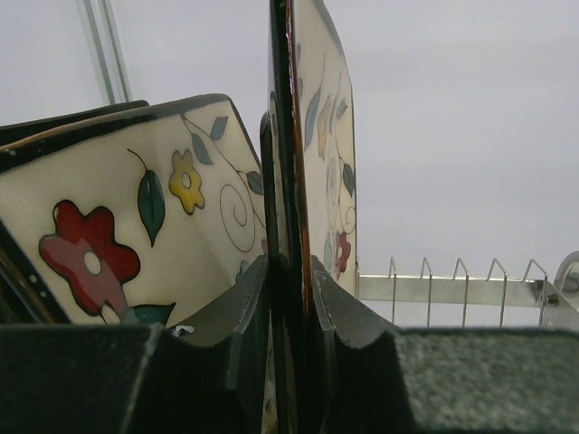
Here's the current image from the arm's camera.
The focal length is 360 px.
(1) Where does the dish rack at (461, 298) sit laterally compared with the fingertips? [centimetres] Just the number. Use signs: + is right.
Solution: 16.0
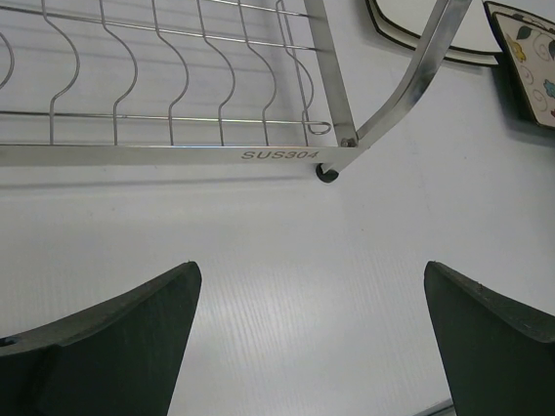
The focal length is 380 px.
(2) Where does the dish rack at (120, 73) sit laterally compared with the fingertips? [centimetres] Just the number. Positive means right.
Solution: -16.7
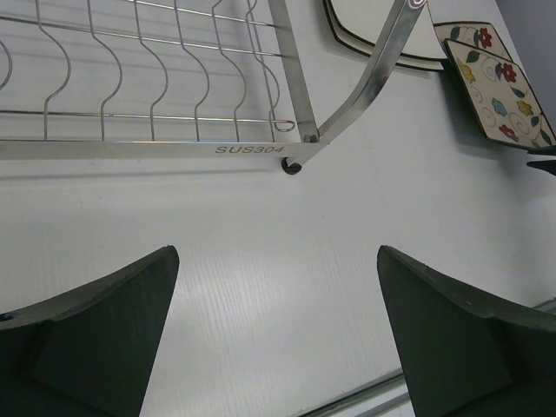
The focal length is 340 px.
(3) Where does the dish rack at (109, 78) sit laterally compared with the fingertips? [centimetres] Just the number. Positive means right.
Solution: -16.5
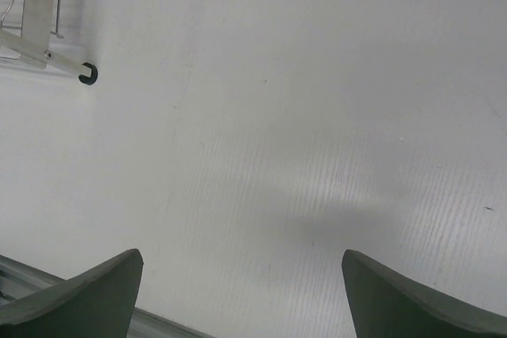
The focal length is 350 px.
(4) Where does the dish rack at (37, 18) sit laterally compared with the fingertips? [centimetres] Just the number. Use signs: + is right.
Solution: -19.6
